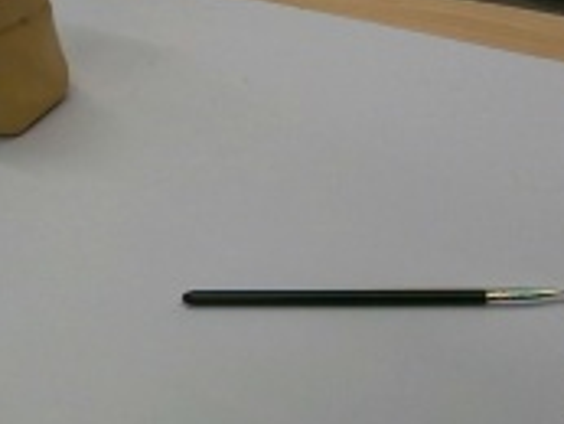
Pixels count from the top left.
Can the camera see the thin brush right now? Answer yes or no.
yes

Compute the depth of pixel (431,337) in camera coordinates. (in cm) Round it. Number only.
26

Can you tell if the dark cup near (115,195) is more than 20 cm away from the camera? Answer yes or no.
not visible

